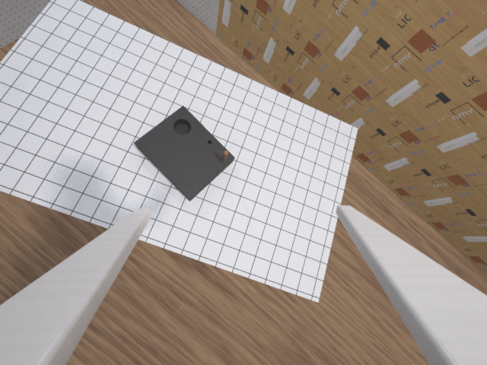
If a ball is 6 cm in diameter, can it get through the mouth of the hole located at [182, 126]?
no

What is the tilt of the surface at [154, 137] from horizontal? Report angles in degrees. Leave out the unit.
0

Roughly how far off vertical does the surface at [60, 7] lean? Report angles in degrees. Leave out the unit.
90

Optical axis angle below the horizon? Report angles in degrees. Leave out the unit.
72

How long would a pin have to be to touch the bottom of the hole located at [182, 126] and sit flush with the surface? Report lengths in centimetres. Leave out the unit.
2

